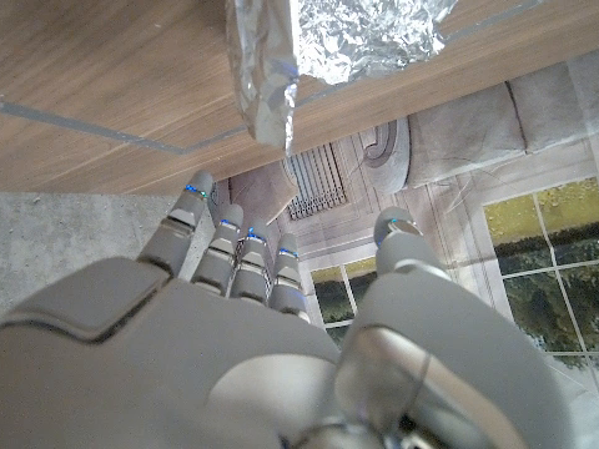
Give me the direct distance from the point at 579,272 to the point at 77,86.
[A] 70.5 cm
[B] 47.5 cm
A
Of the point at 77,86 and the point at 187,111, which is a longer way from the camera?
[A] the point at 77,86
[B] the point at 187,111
B
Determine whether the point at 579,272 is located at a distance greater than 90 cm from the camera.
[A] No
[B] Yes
A
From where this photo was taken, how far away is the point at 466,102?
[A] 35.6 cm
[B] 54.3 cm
B
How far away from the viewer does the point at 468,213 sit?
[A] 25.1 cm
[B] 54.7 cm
B
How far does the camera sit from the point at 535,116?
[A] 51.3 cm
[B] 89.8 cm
A
